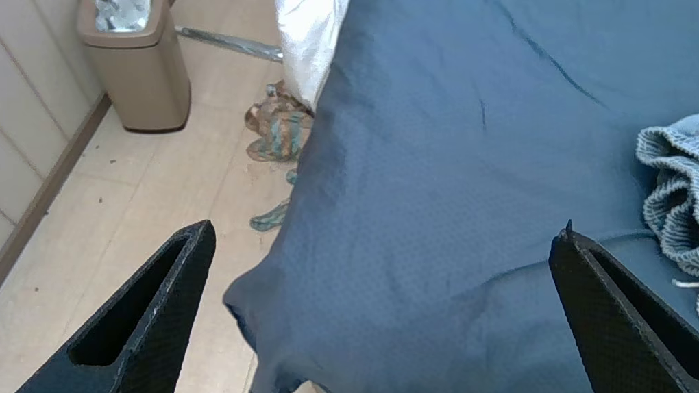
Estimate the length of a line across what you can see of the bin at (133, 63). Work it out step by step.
Physical size ≈ 19.9 cm
Edge pixels: (97, 73), (180, 52)
Size in pixels = √((180 − 97)² + (73 − 52)²) = 86 px
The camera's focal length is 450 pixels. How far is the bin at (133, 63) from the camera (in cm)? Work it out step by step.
Distance from the camera = focal length × physical size ÷ size in pixels = 450 × 19.9 ÷ 86 = 104.1 cm
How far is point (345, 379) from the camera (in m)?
0.417
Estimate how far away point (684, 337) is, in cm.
8.6
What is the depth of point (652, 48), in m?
0.586
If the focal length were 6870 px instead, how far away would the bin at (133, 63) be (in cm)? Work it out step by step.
Distance from the camera = focal length × physical size ÷ size in pixels = 6870 × 19.9 ÷ 86 = 1589.7 cm
